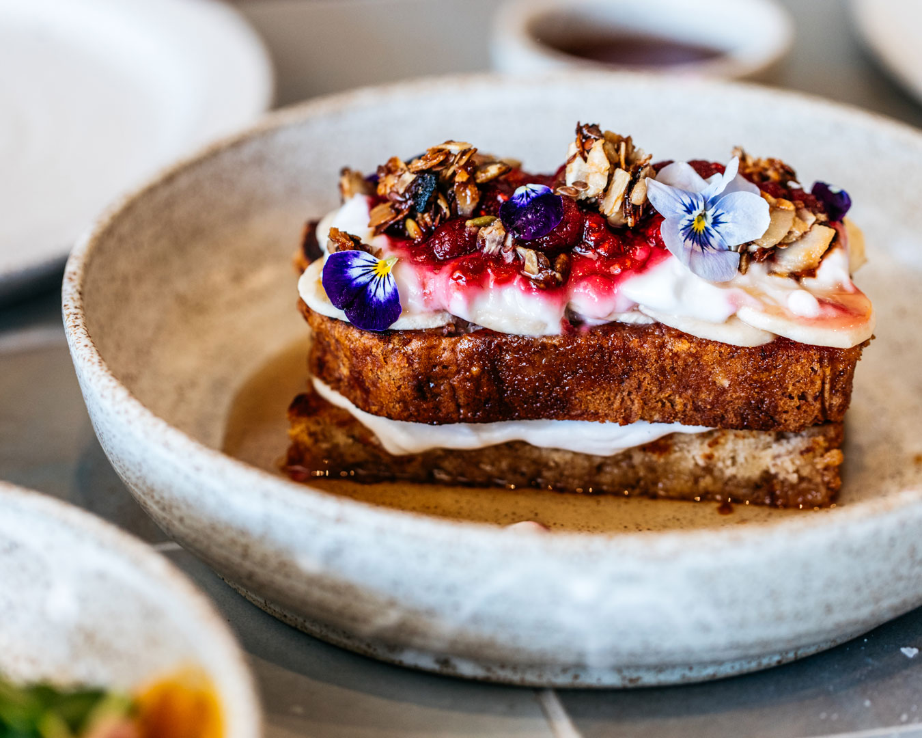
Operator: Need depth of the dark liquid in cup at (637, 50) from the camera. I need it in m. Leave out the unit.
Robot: 0.471
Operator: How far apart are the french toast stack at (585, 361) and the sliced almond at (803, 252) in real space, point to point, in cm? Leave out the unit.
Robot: 4.8
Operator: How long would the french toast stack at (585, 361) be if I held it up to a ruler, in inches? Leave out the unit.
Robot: 4.3
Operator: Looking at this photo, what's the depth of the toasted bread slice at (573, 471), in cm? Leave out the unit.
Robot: 30.8
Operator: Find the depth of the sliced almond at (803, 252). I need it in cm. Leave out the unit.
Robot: 28.7
